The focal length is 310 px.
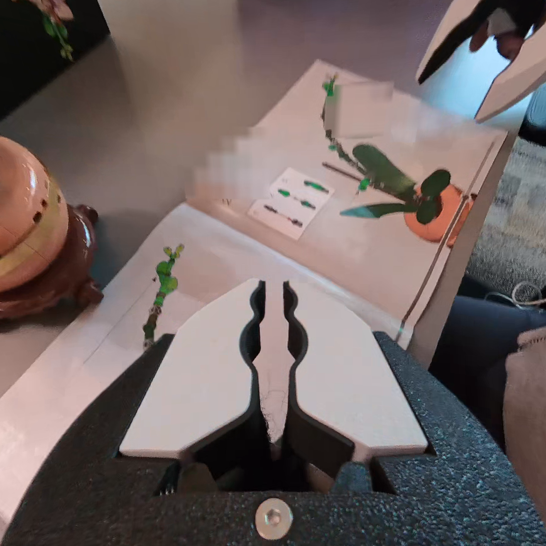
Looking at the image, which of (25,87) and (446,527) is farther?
(25,87)

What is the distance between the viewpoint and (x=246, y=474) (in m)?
0.148

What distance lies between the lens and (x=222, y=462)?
6.7 cm

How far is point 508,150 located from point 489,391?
0.206m

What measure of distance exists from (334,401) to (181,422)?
1.39 inches

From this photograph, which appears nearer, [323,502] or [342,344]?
[323,502]

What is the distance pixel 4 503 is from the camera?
5.60 inches

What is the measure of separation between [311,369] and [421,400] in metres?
0.027

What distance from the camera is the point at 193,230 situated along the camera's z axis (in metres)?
0.218

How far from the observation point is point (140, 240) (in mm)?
215

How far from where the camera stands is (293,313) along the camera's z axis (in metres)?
0.102

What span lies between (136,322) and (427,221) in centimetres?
20.5

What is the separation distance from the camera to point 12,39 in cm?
25.7

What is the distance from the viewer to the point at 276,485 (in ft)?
0.476

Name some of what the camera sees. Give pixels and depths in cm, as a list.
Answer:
- open booklet (364, 253): 21.0 cm

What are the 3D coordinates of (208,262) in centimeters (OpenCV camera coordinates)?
(-4.3, -0.6, 20.6)

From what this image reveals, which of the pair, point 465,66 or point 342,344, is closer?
point 342,344

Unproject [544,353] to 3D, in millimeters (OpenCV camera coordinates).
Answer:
(197, 59, 221)
